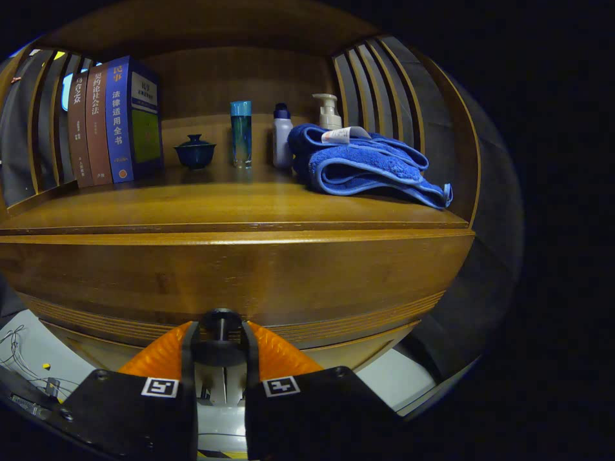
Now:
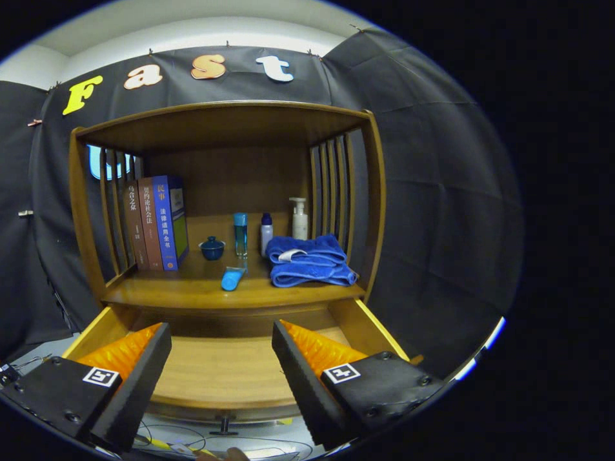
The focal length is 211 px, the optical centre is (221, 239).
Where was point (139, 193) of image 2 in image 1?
[88, 81]
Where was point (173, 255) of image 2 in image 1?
[127, 156]
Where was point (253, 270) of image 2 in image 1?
[263, 178]
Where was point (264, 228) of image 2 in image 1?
[280, 122]
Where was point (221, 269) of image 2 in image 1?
[209, 179]
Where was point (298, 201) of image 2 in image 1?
[326, 97]
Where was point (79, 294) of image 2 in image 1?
hidden
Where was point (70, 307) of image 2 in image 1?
hidden
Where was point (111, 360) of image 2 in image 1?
on the gripper
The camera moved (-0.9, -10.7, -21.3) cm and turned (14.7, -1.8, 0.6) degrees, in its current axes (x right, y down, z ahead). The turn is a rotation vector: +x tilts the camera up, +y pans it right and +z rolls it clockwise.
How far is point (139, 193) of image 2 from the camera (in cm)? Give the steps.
Match in image 1: (88, 81)
Lens distortion: too large to triangulate
Depth by eye ≈ 47.3 cm
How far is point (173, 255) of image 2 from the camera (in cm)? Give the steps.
Match in image 1: (127, 156)
Lens distortion: too large to triangulate
Depth by eye ≈ 51.0 cm
